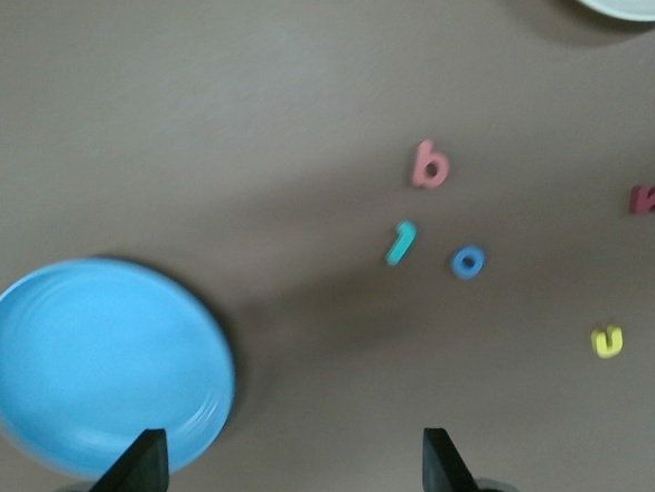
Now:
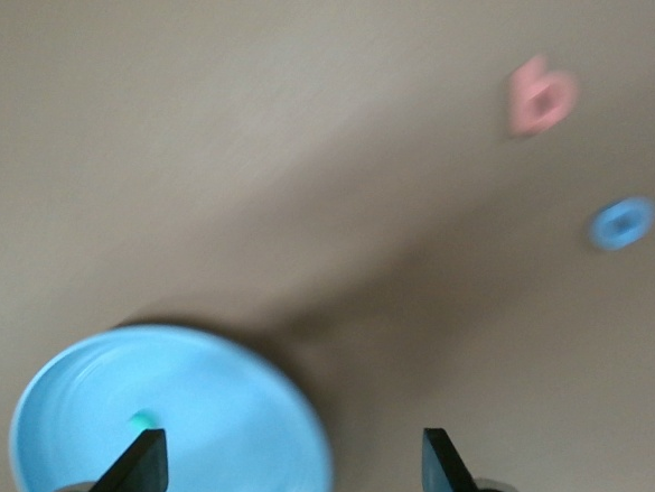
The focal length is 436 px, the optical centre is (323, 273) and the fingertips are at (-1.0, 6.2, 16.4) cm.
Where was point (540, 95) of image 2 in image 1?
[429, 165]
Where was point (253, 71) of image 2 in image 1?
[239, 96]
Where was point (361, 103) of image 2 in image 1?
[313, 139]
